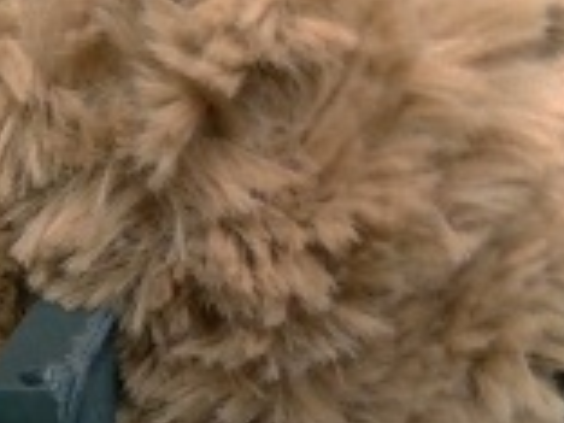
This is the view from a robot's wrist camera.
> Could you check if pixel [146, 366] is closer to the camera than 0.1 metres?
Yes
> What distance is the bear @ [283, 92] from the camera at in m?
About 0.080 metres
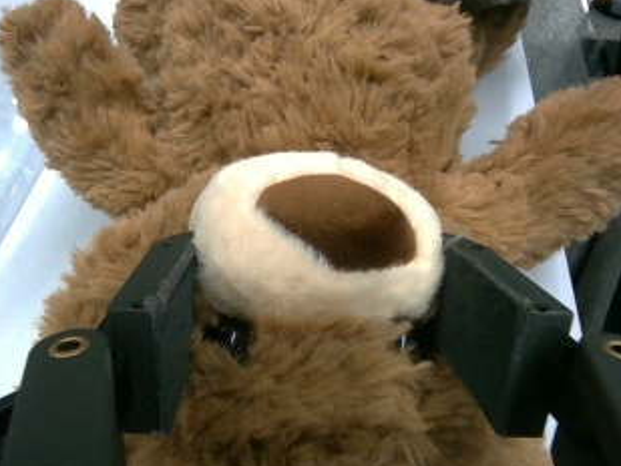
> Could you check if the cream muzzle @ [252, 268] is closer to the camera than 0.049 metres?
No
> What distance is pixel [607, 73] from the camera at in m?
About 1.261 metres
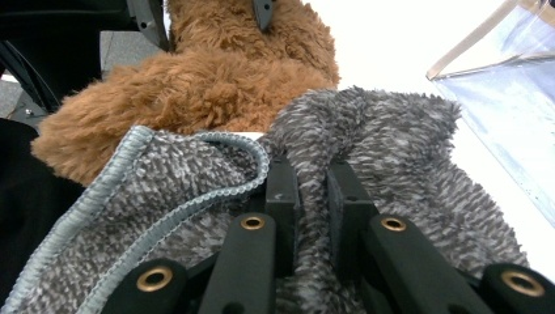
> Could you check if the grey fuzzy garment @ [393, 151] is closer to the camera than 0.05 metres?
No
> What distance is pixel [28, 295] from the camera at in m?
About 0.074 metres
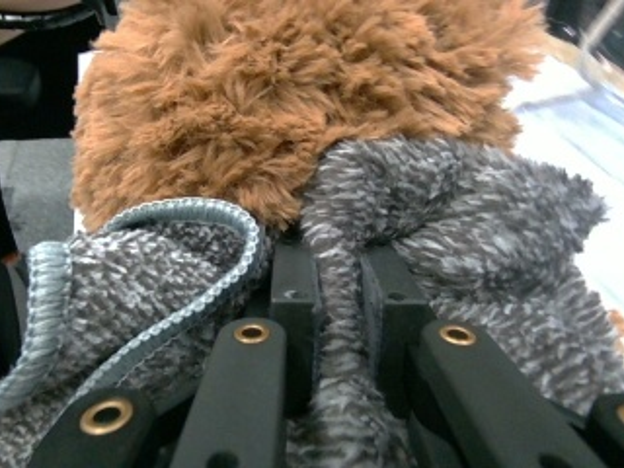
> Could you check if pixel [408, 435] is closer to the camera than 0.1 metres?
Yes
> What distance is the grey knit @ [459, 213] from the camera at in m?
About 0.106 metres
